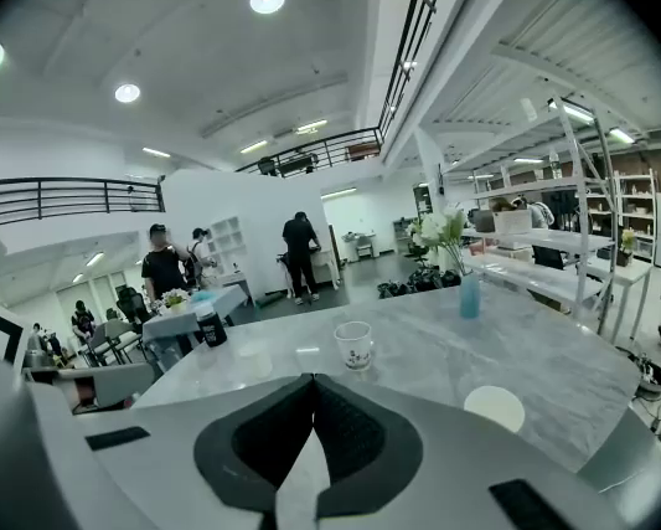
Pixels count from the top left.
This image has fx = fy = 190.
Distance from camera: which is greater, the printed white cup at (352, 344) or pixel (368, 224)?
pixel (368, 224)
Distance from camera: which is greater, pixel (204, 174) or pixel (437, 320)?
pixel (204, 174)
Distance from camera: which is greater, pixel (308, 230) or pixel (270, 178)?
pixel (270, 178)
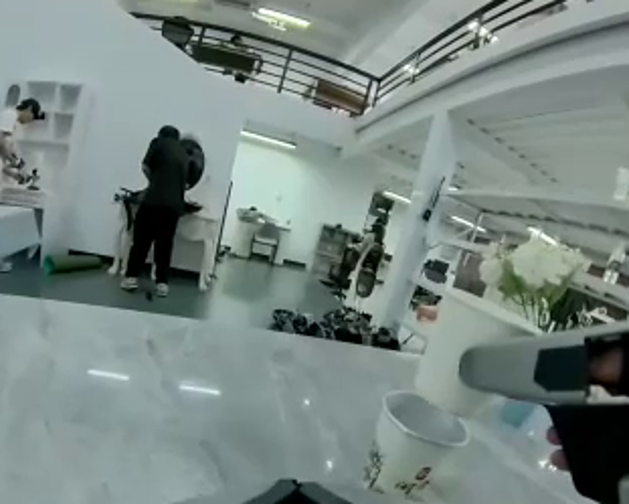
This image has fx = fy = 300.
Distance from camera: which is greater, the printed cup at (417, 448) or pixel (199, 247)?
pixel (199, 247)
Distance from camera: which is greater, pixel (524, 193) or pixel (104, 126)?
pixel (104, 126)
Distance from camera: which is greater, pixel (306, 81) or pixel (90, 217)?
pixel (306, 81)
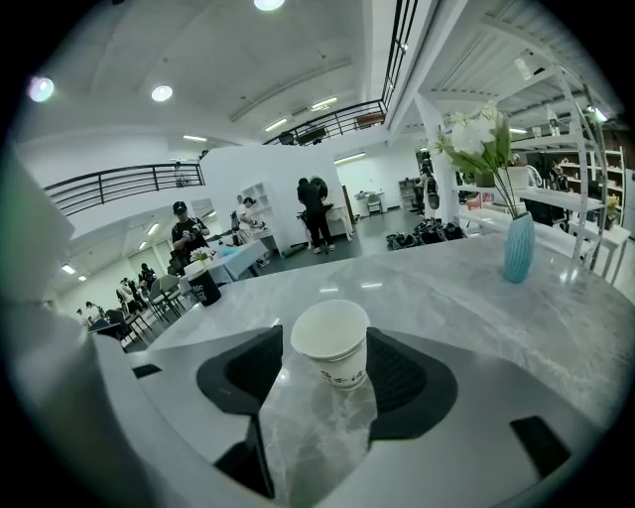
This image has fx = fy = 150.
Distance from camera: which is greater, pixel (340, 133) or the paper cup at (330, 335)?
pixel (340, 133)
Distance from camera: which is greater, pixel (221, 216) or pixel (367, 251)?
pixel (221, 216)
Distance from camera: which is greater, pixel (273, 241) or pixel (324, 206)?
pixel (273, 241)
